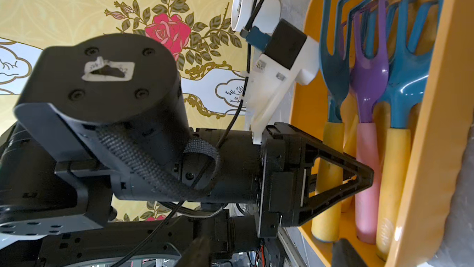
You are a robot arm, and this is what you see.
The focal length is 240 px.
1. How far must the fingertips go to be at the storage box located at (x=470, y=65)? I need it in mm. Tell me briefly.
About 160 mm.
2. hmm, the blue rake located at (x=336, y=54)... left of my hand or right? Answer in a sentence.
Pretty sure it's right.
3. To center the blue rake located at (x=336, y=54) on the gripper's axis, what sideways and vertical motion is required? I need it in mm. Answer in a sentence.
The sideways and vertical offset from the gripper's axis to the blue rake located at (x=336, y=54) is 61 mm to the right and 37 mm up.
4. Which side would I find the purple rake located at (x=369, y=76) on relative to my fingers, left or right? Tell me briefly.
Hmm, right.
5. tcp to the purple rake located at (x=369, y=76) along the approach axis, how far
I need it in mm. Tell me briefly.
About 144 mm.
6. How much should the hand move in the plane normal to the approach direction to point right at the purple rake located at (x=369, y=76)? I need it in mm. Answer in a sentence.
It's 91 mm to the right and 20 mm up.
